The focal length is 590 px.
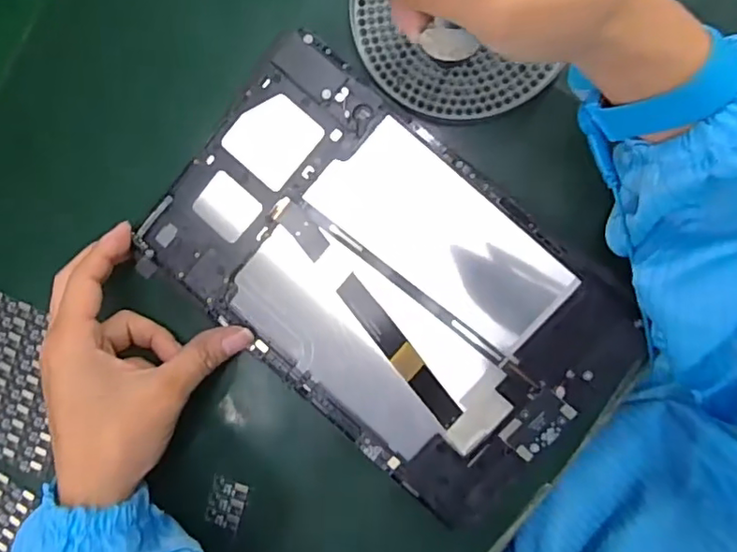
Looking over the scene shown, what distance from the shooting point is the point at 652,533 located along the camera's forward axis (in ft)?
1.022

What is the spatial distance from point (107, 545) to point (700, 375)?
12.94 inches

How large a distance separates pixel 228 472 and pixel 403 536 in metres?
0.109

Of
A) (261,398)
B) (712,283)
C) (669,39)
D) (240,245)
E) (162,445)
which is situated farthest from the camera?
(261,398)

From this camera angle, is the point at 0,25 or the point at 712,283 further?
the point at 0,25

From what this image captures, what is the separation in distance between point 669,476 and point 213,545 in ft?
0.855

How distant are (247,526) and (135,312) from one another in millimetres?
143

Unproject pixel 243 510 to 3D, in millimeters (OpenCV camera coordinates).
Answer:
(-74, 139, 348)

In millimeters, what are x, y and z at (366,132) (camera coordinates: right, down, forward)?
(-1, -75, 307)

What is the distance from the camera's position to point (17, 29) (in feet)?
1.062

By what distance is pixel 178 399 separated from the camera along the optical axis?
292 mm

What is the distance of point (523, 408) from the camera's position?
12.33 inches

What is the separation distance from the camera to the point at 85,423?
0.877 feet

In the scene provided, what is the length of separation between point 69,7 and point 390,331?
257 millimetres

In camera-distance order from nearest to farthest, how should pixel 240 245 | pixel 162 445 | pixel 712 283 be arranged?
pixel 712 283
pixel 162 445
pixel 240 245

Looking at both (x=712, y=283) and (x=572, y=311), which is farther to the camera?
(x=572, y=311)

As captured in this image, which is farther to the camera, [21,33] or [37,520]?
[21,33]

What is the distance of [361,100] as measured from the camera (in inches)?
12.02

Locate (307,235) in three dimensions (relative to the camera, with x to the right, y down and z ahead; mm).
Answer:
(-33, -22, 314)

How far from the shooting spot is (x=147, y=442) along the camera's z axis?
28.1 cm

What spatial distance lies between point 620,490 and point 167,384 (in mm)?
263

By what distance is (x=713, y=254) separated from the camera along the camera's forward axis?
0.831 feet

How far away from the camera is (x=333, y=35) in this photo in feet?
0.995
